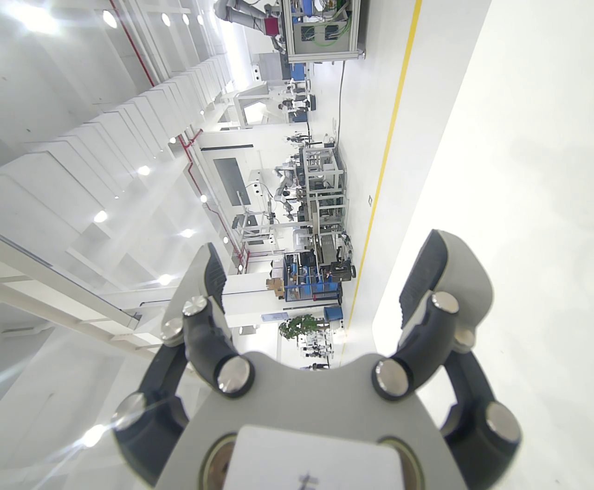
How far off is the spot at (152, 190) from whoever took this picture (m)?
Its depth is about 4.36 m.
Which is at a greater distance from the camera, the spot at (425, 146) or the spot at (173, 32)?
The more distant is the spot at (173, 32).
What is the direct line distance between the spot at (173, 32) and the spot at (152, 190) (m)?
Best guess: 3.48 m.
Compared with the spot at (273, 141), is the spot at (322, 184) farther from the camera?
no
Is the spot at (120, 145) less than 1 m from the camera?
no
In this picture, how far from the camera is the spot at (133, 41) (m)?
Its depth is about 3.87 m.
